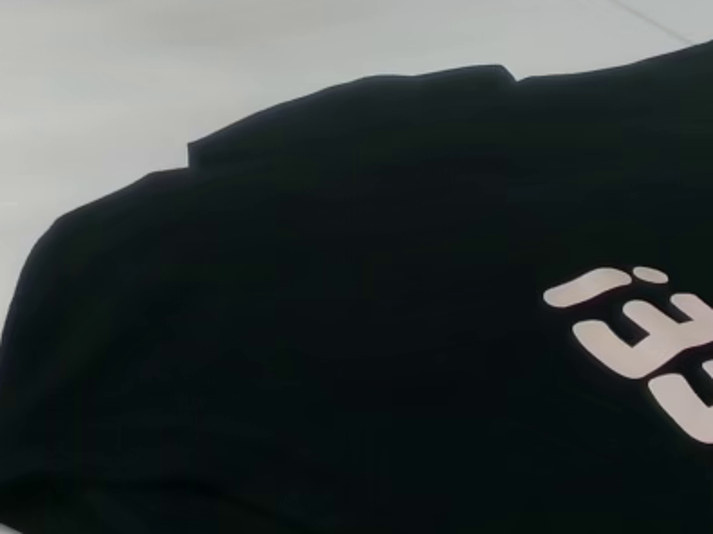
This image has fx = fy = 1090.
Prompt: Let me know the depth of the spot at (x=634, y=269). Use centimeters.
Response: About 43.9 cm from the camera.

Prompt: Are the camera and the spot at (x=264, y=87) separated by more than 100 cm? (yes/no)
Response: No

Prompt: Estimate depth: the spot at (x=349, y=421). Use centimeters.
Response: The camera is 37.1 cm from the spot at (x=349, y=421).

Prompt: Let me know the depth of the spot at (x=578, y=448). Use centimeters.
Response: It's about 35.5 cm away.

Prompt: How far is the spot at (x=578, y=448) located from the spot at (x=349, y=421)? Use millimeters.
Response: About 77 mm, straight-line.

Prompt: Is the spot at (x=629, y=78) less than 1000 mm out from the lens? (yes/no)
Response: Yes

